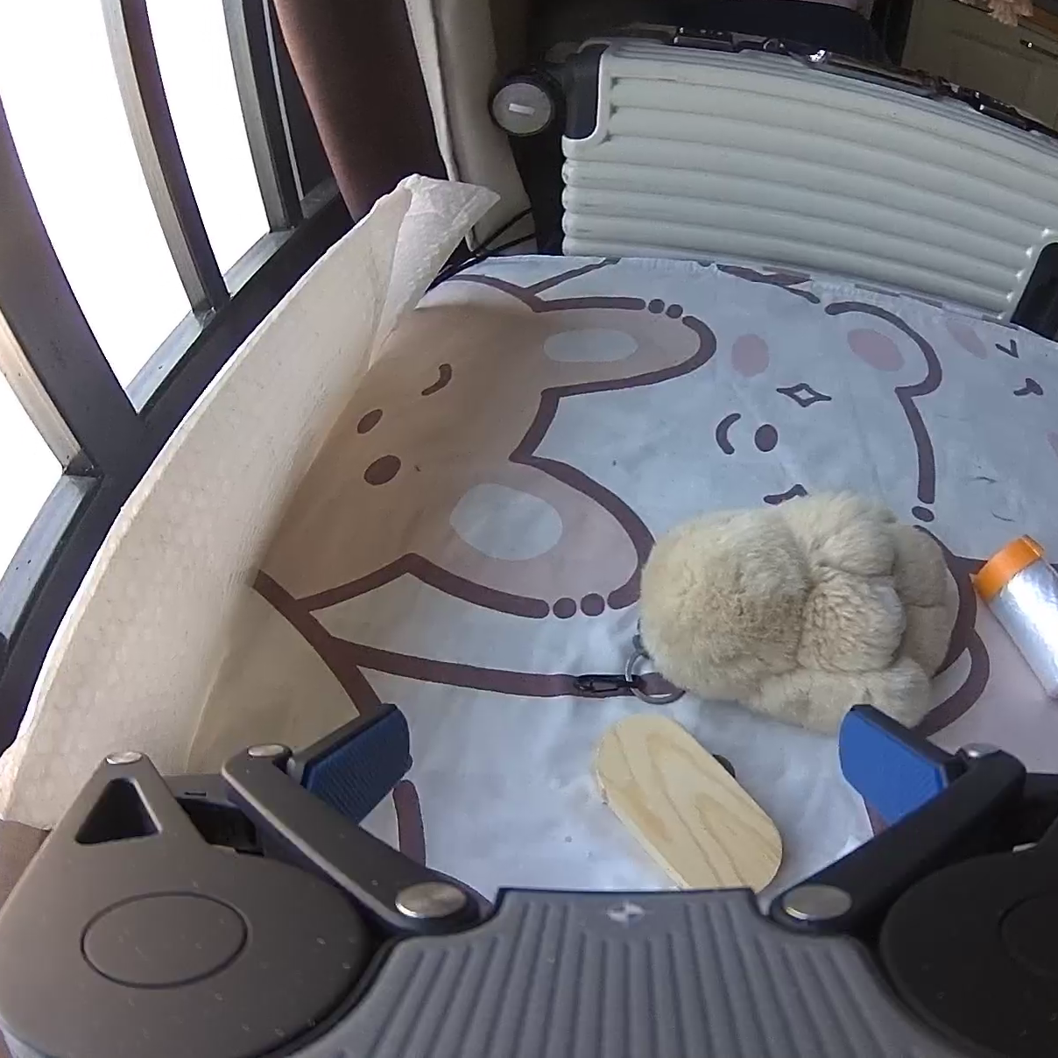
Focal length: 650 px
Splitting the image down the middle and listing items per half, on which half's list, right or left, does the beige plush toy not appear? Left
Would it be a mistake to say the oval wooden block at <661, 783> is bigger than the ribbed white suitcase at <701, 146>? Yes
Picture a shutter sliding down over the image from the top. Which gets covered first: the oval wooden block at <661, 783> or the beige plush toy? The beige plush toy
